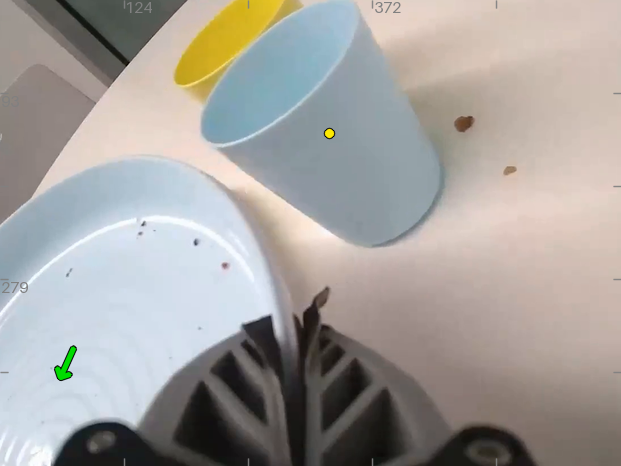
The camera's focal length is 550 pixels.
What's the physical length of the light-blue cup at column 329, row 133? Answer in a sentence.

The physical length of the light-blue cup at column 329, row 133 comes to roughly 0.103 m.

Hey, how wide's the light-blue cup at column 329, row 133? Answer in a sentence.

The estimated width of the light-blue cup at column 329, row 133 is 0.064 m.

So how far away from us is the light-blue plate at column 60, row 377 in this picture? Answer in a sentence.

The light-blue plate at column 60, row 377 sits 0.205 m from the camera.

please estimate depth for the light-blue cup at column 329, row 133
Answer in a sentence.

Along the camera's viewing axis, the light-blue cup at column 329, row 133 is 0.185 m out.

